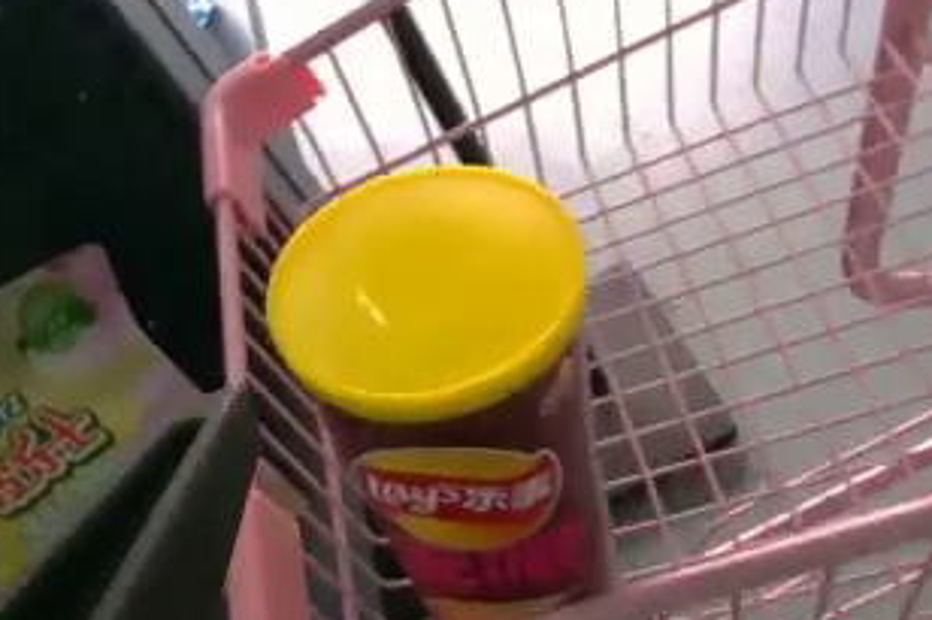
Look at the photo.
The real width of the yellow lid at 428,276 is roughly 2.7 inches.
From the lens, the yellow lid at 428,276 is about 8.3 inches away.
